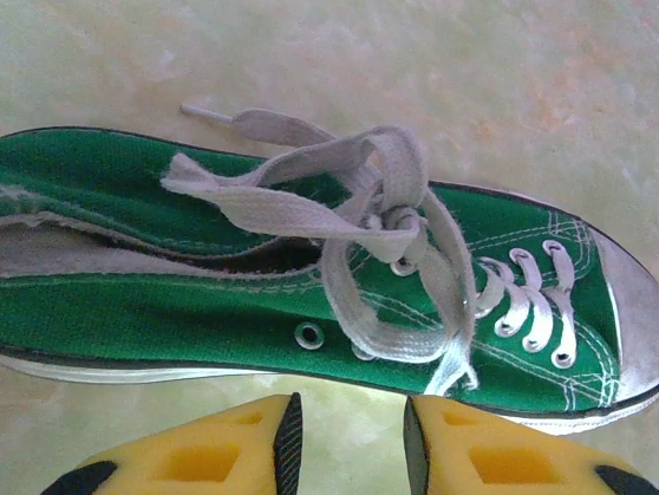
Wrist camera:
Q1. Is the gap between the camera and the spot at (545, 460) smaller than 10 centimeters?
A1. Yes

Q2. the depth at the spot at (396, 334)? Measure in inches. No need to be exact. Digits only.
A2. 5

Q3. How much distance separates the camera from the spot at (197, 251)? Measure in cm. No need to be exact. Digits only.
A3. 11

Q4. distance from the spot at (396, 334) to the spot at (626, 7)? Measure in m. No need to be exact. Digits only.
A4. 0.32

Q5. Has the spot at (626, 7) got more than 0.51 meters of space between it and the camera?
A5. No

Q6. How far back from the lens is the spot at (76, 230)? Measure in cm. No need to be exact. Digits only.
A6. 10

